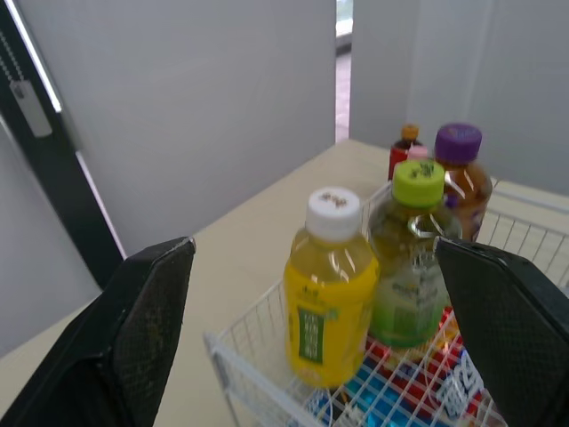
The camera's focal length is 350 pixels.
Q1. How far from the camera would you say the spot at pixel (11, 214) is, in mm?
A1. The depth is 544 mm.

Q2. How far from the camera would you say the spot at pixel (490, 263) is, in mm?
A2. The depth is 77 mm.

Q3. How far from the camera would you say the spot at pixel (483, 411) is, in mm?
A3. The depth is 299 mm.

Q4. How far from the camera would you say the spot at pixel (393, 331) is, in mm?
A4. The depth is 272 mm.

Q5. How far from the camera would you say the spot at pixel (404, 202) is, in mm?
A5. The depth is 221 mm.

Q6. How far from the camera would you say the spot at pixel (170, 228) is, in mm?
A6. The depth is 785 mm.

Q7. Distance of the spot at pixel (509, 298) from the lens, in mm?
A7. The spot at pixel (509, 298) sits about 70 mm away.

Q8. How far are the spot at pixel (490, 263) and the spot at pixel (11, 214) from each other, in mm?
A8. The distance is about 668 mm.

